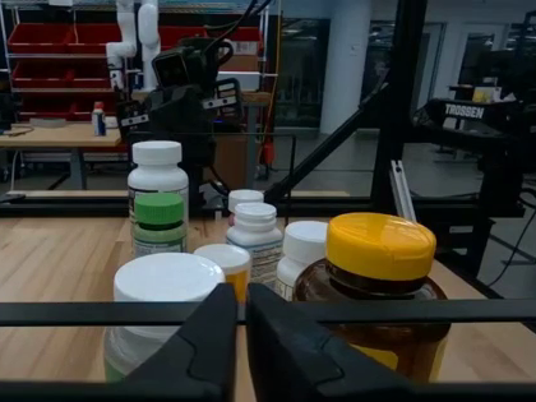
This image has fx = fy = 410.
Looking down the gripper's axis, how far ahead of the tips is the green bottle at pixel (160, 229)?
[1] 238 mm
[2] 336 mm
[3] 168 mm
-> [1] 238 mm
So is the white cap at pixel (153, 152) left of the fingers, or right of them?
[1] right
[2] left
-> [2] left
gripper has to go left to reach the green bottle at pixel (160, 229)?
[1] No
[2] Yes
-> [2] Yes
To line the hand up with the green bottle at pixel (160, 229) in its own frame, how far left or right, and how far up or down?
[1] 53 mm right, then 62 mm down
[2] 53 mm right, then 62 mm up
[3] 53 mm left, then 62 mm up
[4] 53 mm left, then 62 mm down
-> [4] 53 mm left, then 62 mm down
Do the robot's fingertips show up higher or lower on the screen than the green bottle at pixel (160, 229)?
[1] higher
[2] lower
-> [2] lower
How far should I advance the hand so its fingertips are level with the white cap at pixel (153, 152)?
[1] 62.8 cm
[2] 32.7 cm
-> [2] 32.7 cm
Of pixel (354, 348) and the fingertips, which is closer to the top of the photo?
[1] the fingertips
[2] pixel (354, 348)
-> [1] the fingertips
